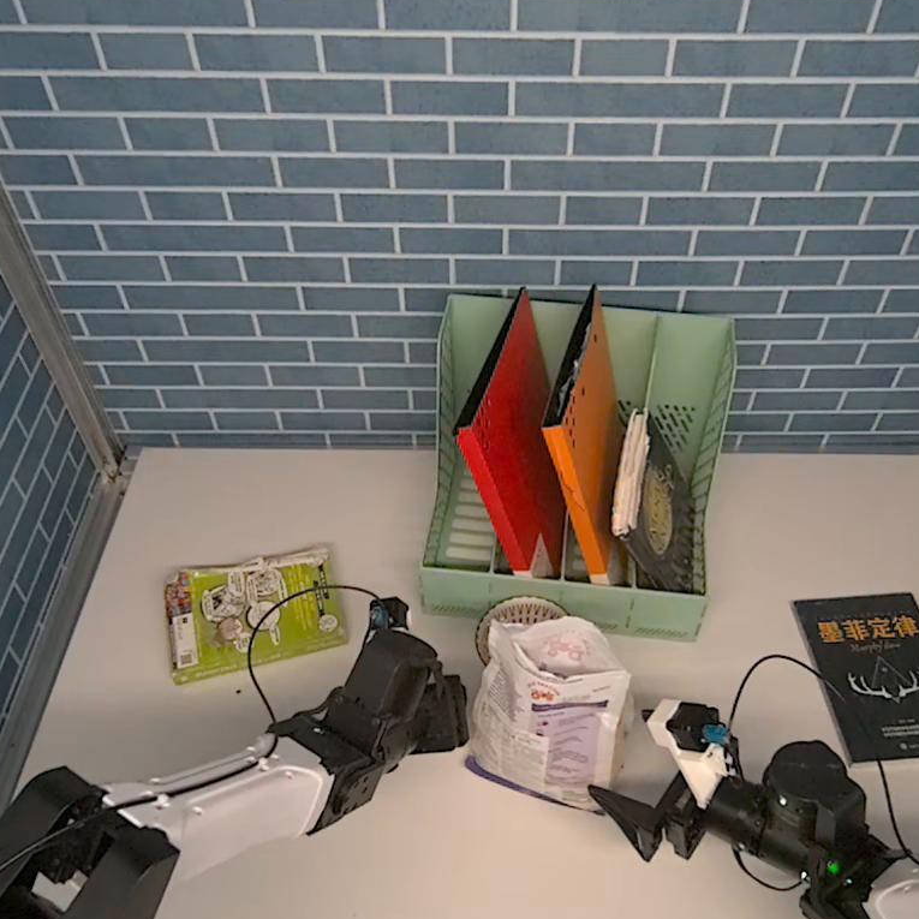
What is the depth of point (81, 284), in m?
1.06
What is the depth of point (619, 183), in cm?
96.3
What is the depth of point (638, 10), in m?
0.83
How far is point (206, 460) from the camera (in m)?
1.23
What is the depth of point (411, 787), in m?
0.91
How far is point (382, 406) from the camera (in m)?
1.21
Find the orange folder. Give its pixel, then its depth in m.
(588, 446), 0.935 m
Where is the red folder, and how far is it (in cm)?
(509, 452), 86.4 cm
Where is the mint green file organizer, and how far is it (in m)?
(680, 363), 1.050 m
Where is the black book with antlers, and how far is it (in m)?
(890, 696), 0.985 m
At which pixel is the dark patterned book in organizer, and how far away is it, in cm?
(664, 552), 99.5 cm
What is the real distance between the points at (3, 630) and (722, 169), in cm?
95.4
